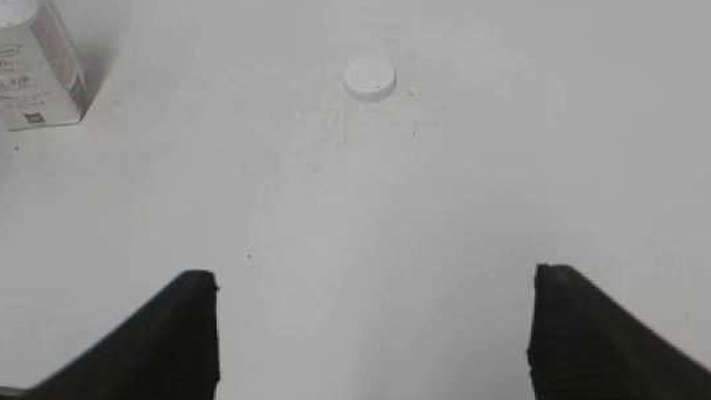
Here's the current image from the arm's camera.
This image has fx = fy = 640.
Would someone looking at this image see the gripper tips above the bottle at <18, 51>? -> No
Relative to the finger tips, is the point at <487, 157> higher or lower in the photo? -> Higher
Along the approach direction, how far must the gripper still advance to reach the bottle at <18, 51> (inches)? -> 11.6 inches
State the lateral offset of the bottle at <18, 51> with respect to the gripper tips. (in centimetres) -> Left by 21.1 centimetres
